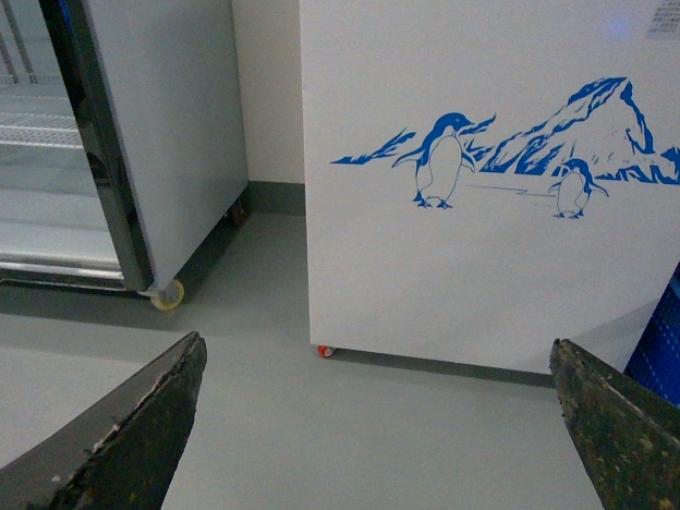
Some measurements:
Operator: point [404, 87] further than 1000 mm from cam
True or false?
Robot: false
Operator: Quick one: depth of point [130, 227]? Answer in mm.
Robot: 709 mm
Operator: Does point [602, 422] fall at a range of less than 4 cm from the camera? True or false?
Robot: false
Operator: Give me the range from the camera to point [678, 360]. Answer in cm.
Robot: 60.7 cm
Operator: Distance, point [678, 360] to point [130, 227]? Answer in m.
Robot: 0.849 m
